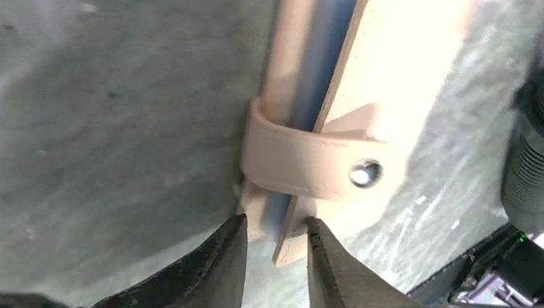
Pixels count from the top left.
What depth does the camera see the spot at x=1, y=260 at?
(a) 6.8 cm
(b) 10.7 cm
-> b
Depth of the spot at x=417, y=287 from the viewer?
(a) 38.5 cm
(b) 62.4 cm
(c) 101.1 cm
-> a
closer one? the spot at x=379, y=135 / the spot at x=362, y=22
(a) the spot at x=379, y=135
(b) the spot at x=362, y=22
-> b
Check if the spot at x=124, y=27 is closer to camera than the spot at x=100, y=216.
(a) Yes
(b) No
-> a
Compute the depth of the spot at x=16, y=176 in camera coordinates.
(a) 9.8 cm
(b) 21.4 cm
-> a
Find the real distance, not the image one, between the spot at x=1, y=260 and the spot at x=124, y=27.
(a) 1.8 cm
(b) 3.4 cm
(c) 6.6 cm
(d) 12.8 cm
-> c
